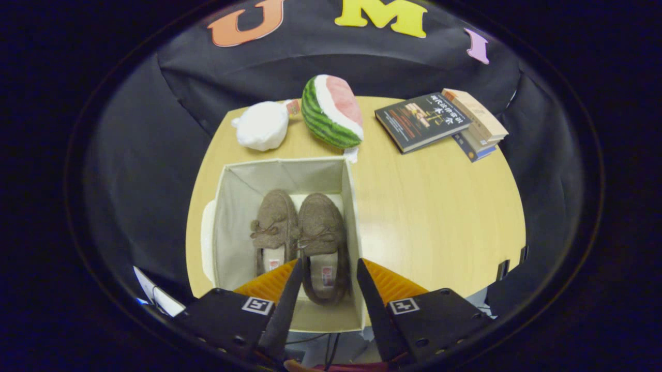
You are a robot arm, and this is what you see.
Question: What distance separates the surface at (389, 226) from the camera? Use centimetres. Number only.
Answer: 33.9

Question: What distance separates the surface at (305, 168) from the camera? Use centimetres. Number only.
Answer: 24.9

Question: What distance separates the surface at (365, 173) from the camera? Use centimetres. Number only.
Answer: 39.8

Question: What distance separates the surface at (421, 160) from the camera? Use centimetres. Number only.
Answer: 41.6

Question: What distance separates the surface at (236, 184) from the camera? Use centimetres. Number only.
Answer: 25.0

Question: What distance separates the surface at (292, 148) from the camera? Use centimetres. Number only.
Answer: 43.4

